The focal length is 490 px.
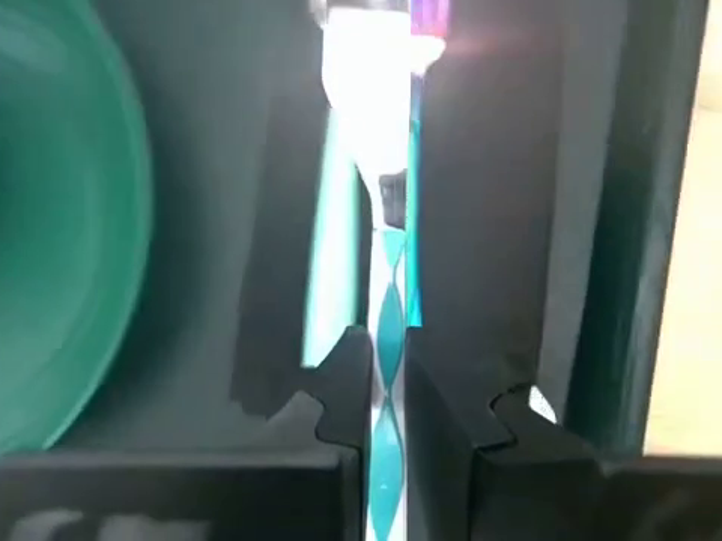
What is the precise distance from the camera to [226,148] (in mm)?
223

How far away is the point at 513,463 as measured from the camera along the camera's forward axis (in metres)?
0.05

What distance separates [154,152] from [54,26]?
0.07 m

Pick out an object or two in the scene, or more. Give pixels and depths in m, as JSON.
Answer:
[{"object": "teal-handled utensil", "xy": [372, 137], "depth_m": 0.117}, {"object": "napkin", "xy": [482, 226], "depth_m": 0.211}]

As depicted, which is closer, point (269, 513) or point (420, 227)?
point (269, 513)

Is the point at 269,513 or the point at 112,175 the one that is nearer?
the point at 269,513

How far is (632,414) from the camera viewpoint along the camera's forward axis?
7.65 inches

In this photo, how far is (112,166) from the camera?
0.22m

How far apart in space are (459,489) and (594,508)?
0.03 meters

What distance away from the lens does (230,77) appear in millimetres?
226

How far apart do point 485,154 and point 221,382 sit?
0.504 feet

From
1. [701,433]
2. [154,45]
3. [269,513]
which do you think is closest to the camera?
[269,513]

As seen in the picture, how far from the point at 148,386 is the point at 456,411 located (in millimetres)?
183

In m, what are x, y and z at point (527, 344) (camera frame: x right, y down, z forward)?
(0.068, 0.031, 0.203)

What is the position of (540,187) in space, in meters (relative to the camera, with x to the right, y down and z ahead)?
(0.077, -0.036, 0.211)

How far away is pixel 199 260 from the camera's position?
0.22 m

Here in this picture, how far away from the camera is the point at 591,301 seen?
7.99 inches

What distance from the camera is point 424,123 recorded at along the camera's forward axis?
21.6 cm
